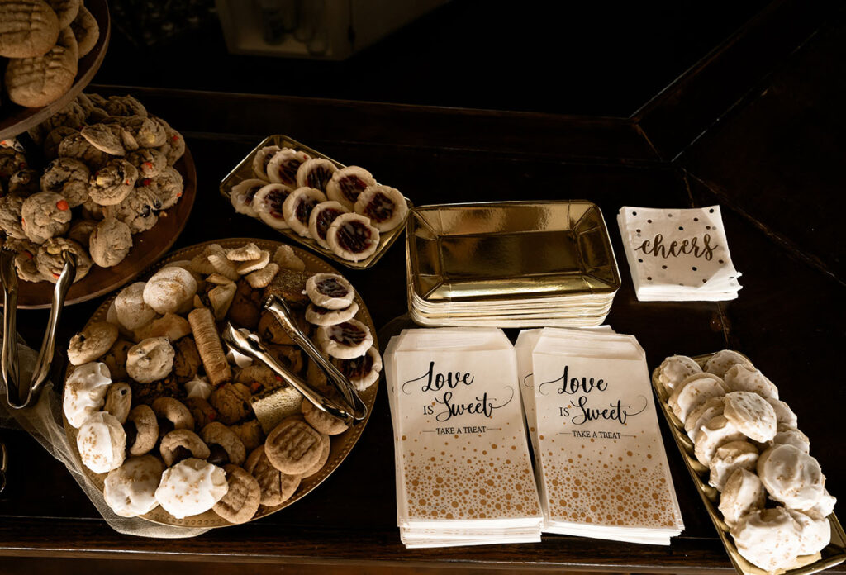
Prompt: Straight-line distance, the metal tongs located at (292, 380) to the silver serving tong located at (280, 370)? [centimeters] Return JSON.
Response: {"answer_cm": 1.5}

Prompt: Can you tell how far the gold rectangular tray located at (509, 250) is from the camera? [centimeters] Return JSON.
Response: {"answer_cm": 81.9}

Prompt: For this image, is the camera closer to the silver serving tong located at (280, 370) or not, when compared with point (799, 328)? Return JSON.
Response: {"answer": true}

